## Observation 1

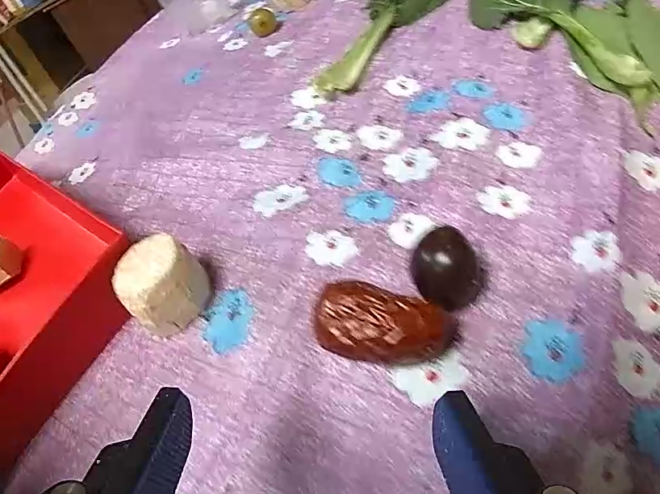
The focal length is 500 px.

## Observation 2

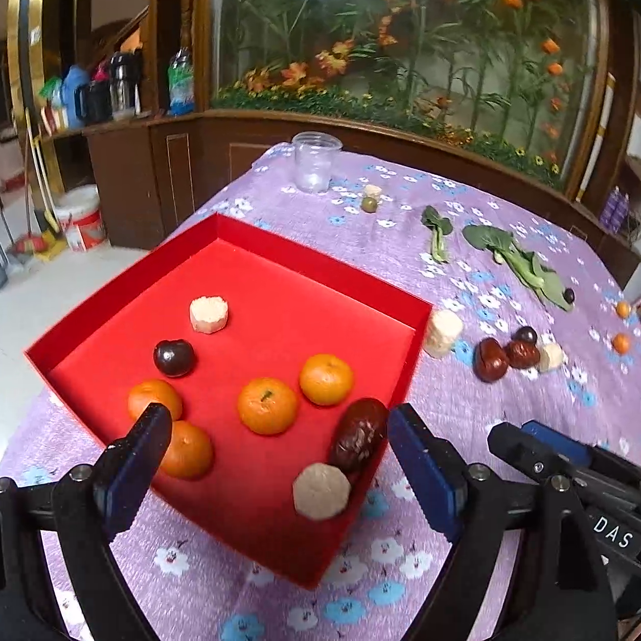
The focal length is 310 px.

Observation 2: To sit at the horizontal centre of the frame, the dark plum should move right.
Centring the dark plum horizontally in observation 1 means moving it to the left.
